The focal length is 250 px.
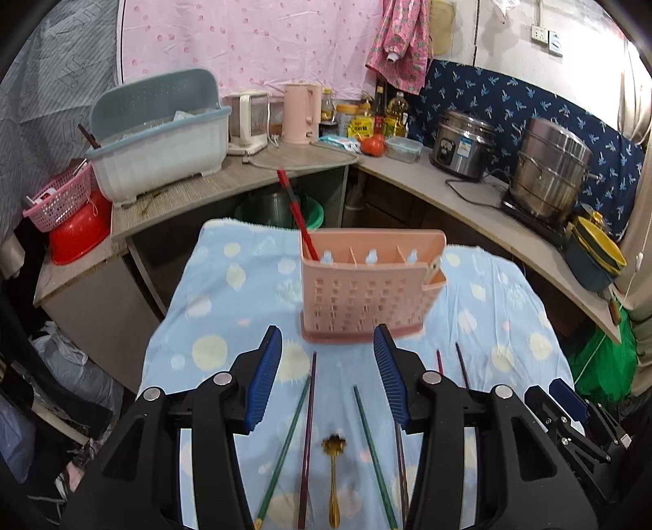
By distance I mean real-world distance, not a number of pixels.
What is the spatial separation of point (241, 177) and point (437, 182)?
655mm

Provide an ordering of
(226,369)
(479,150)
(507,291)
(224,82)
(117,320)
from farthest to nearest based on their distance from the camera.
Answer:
1. (479,150)
2. (224,82)
3. (117,320)
4. (507,291)
5. (226,369)

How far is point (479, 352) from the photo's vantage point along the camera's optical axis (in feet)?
1.09

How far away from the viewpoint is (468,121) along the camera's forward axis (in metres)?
0.73

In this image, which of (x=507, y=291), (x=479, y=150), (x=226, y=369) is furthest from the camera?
(x=479, y=150)

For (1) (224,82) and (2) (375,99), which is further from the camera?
(2) (375,99)

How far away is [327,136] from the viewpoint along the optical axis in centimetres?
97.7

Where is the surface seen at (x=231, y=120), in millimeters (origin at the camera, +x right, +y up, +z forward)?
(-330, 501, 720)

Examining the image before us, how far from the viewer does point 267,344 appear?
0.10m

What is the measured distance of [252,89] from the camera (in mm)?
756

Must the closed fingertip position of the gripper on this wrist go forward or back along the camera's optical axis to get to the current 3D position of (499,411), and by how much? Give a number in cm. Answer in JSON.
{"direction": "back", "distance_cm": 7.8}

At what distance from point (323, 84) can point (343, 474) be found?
4.301 ft

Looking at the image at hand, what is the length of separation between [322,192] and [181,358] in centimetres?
83.9

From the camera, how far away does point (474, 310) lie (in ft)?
1.31

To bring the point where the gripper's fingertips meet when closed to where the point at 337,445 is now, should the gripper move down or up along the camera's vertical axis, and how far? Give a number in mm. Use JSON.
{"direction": "down", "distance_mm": 170}

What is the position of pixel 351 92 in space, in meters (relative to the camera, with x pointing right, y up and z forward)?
(0.127, 0.885, 1.070)

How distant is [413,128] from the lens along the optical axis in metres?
1.24

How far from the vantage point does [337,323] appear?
1.058ft

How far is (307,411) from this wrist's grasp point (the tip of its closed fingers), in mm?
201

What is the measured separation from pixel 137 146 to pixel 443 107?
1.31 meters

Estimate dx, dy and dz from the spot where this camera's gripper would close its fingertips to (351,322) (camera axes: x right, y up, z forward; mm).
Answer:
(33, -40, 190)

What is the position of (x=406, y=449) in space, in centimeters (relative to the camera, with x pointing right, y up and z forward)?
(9.6, -22.2, 23.2)

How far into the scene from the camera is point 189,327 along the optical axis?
33.1 cm

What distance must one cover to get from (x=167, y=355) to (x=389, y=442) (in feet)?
1.06

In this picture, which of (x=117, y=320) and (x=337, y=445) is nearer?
(x=337, y=445)

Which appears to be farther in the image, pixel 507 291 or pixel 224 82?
pixel 224 82
